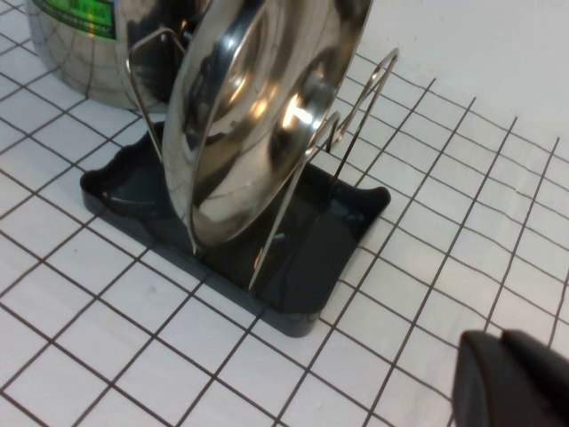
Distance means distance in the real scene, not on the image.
How far is the spot at pixel (501,376) away from the spot at pixel (185,219)? approx 220 mm
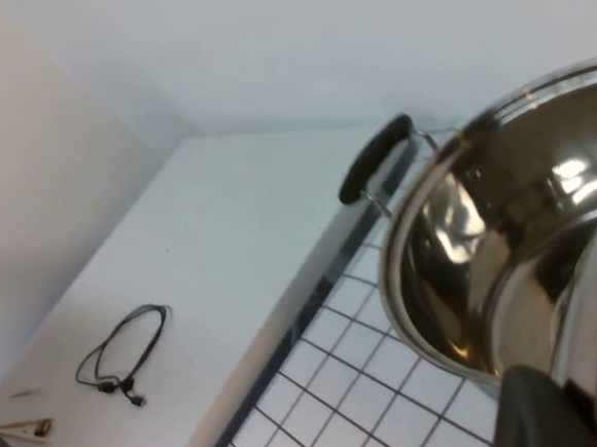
How far is the spot at pixel (74,254) away from the spot at pixel (106,228)? approx 94 mm
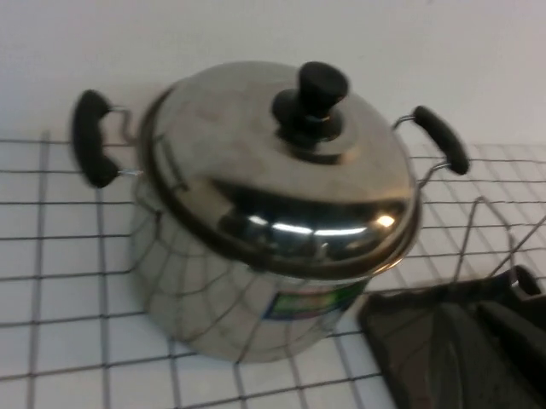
How far is the spot at pixel (364,366) away from the spot at pixel (249,126)? approx 242 mm
